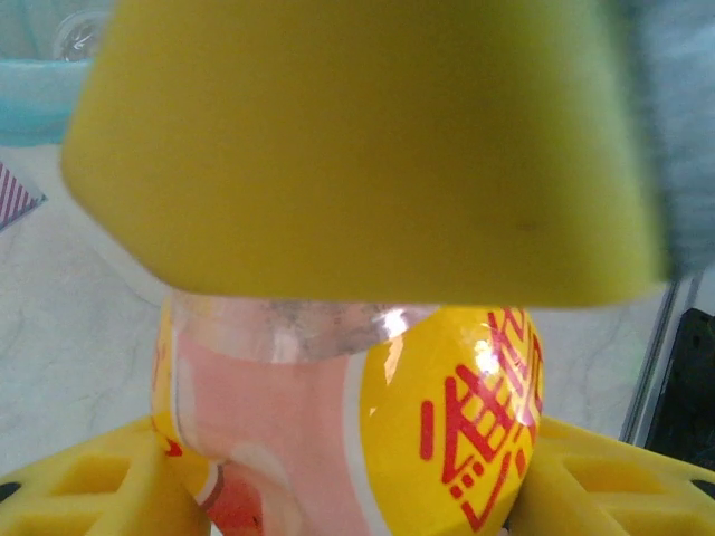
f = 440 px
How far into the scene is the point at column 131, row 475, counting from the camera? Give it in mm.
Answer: Somewhere near 65 millimetres.
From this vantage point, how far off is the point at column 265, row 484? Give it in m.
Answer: It's roughly 0.063 metres from the lens.
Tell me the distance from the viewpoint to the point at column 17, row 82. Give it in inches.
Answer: It's 8.7 inches away.
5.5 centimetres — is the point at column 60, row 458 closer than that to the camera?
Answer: No.
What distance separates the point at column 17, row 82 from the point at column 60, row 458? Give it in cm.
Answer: Looks like 23.3 centimetres.
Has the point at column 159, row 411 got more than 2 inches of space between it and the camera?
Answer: Yes.
